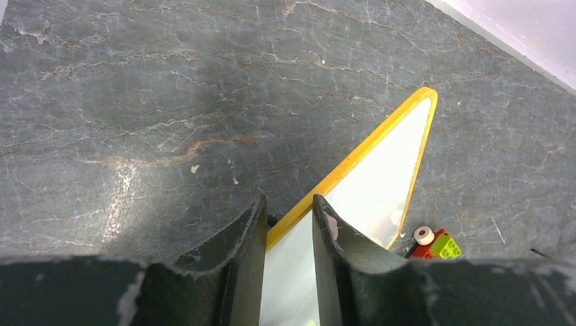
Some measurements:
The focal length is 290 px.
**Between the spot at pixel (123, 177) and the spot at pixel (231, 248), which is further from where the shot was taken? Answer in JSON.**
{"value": "spot at pixel (123, 177)"}

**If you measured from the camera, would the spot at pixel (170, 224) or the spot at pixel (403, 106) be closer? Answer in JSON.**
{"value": "spot at pixel (403, 106)"}

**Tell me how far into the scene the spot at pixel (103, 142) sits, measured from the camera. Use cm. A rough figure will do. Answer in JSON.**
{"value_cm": 28}

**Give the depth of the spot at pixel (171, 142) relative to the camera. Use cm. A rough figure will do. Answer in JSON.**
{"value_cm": 31}

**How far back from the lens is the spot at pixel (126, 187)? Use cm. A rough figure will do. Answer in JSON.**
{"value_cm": 29}

